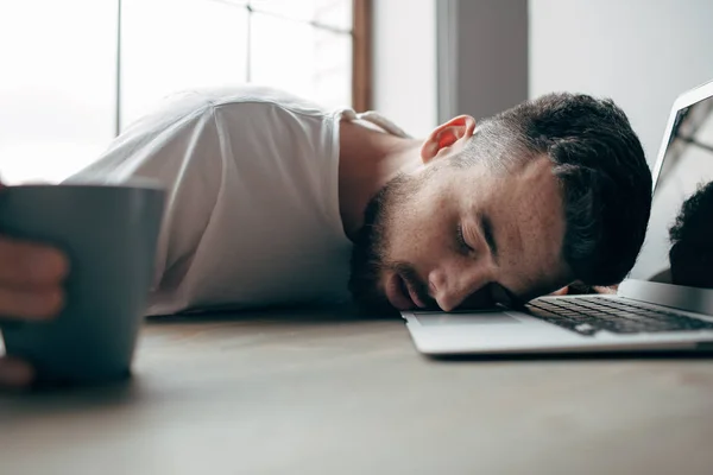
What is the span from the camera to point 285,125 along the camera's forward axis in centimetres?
94

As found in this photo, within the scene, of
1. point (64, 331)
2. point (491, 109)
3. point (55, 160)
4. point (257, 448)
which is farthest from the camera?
point (491, 109)

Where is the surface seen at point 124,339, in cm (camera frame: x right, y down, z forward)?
(-14, 6, 38)

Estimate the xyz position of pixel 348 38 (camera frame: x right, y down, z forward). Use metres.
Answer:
(-0.02, -0.59, 1.89)

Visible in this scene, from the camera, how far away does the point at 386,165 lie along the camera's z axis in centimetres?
105

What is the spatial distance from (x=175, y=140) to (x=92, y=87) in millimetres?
687

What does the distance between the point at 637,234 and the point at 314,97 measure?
4.05ft

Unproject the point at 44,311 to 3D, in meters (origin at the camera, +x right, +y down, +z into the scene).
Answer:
(-0.17, 0.04, 0.35)

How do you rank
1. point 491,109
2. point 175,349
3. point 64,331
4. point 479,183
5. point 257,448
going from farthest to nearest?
point 491,109 → point 479,183 → point 175,349 → point 64,331 → point 257,448

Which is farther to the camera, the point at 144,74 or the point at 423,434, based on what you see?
the point at 144,74

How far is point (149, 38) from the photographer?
1500 mm

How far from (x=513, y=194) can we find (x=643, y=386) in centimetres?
41

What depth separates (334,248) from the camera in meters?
0.96

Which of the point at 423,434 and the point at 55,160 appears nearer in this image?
the point at 423,434

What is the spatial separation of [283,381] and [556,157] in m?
0.52

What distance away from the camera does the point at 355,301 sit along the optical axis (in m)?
0.96

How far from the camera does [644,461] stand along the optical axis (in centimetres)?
27

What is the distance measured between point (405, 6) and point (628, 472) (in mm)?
1759

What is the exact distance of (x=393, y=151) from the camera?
108 cm

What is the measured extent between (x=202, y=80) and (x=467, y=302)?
1050 millimetres

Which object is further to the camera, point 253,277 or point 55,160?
point 55,160

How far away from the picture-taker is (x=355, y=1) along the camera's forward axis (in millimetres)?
1891

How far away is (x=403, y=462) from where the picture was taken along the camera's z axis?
0.27m
